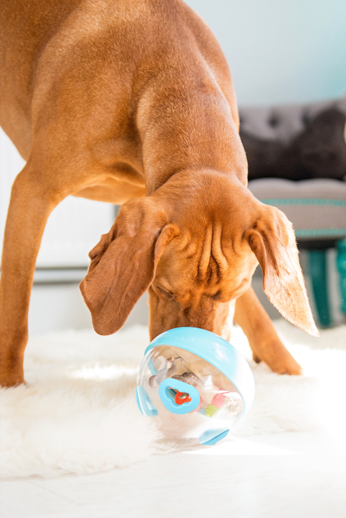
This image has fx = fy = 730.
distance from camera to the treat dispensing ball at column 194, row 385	863 mm.
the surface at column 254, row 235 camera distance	917 mm.
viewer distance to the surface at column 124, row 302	871 mm.
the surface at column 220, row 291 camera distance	952 mm.
